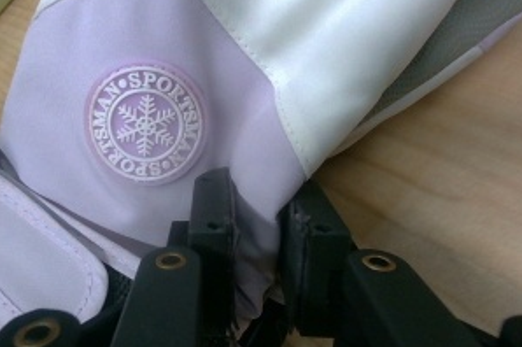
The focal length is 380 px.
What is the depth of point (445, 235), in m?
0.120
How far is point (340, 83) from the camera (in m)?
0.080
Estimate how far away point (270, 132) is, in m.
0.085
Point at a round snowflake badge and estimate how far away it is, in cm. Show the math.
Pixel: (144, 123)
Opposite edges: (88, 123), (204, 123)
Span in the image = 204 - 88 = 116 px
Actual span ≈ 2.6 cm
Depth = focal length · actual span / span in the image = 380 · 2.6 / 116 = 8.5 cm
